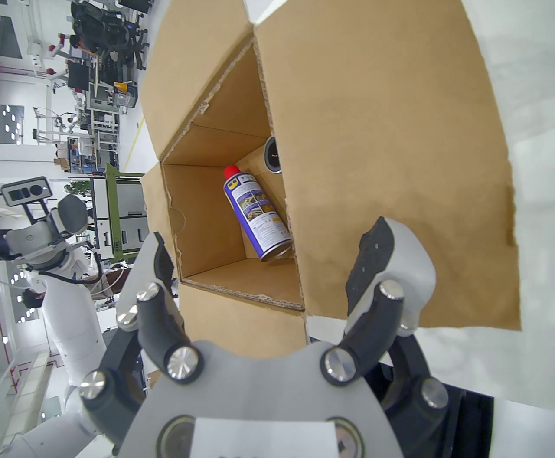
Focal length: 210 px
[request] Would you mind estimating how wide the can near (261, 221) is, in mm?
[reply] around 61 mm
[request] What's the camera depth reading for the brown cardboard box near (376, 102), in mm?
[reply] around 116 mm
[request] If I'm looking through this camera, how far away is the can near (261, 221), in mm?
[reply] around 339 mm
